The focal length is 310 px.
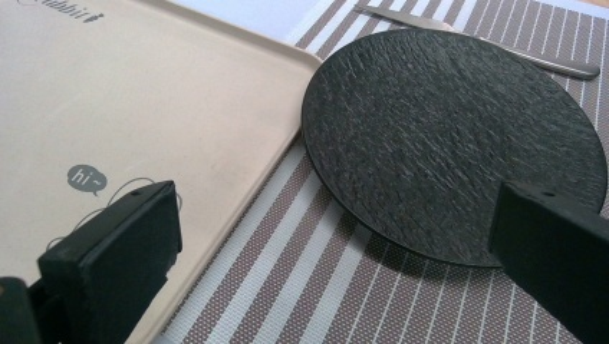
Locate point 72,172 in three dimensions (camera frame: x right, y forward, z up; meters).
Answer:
(-0.164, 0.219, -0.001)

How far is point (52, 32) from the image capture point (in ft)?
0.972

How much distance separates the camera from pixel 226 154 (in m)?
0.231

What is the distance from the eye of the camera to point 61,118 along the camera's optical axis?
0.244 meters

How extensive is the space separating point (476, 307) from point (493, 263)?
3.0 cm

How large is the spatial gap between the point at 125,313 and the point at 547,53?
1.261 ft

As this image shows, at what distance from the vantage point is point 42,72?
0.268 metres

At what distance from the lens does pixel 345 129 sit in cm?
22.6

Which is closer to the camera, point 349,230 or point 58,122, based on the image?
point 349,230

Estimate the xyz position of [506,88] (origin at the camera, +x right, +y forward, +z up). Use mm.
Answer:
(164, 251, 68)

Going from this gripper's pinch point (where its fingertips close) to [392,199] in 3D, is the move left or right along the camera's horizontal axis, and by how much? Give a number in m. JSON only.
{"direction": "right", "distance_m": 0.048}

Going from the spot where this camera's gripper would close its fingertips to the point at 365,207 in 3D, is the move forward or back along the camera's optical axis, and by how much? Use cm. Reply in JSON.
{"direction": "forward", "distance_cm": 7.8}

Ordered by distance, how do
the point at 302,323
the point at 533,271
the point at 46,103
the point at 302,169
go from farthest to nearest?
the point at 46,103 → the point at 302,169 → the point at 302,323 → the point at 533,271

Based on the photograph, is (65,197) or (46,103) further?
(46,103)

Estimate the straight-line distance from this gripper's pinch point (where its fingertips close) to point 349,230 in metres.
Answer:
0.100

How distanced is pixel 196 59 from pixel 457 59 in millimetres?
229

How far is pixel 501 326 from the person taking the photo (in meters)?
0.177

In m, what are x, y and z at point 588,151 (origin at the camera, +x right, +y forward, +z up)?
(0.199, 0.217, 0.014)

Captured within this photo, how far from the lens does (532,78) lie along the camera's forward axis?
0.251 metres

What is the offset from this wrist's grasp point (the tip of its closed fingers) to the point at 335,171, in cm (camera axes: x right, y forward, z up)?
(1.2, 9.1, 0.7)

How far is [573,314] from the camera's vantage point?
6.7 cm

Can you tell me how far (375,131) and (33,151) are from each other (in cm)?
25.1

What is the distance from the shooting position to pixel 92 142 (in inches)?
9.16

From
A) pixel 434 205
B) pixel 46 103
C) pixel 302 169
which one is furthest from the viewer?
pixel 46 103

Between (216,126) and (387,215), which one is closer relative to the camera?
(387,215)

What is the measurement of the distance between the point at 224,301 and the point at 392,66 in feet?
0.721

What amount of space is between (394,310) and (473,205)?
8.4 centimetres
